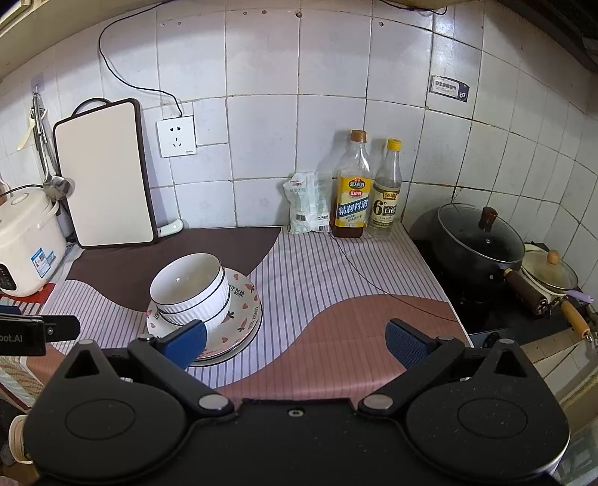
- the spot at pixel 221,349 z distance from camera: 373 mm.
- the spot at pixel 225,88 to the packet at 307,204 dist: 321 mm.
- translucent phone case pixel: Not in the image.
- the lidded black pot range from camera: 502 mm.
